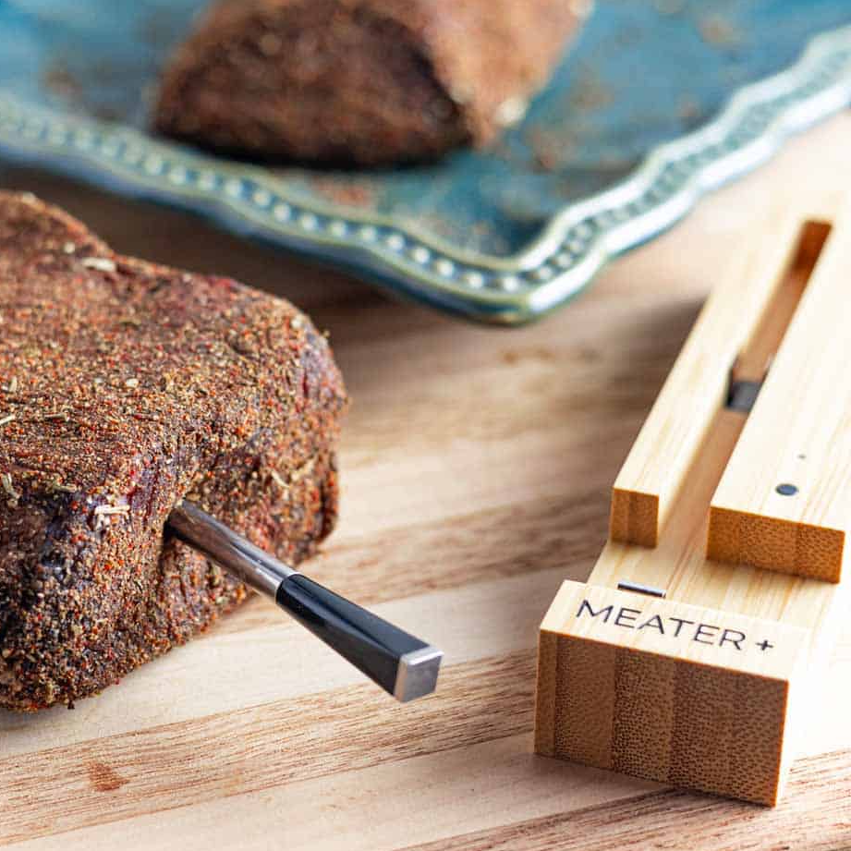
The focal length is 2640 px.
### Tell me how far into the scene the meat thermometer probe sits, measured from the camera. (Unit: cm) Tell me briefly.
Estimated at 50.8 centimetres.

